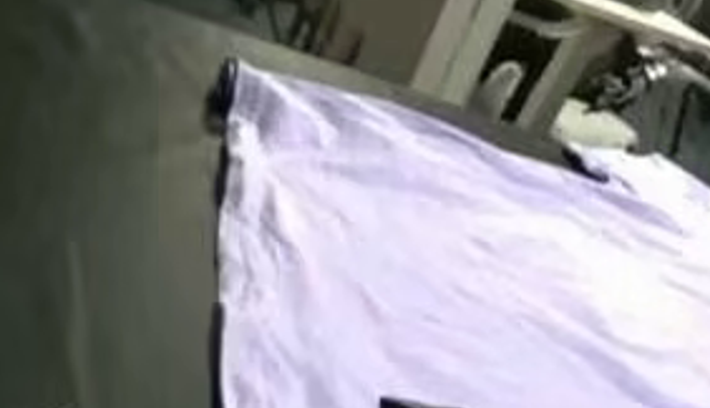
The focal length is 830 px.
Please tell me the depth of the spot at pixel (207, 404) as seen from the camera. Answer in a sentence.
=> From the lens, the spot at pixel (207, 404) is about 0.313 m away.
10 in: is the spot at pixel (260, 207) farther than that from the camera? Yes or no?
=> yes
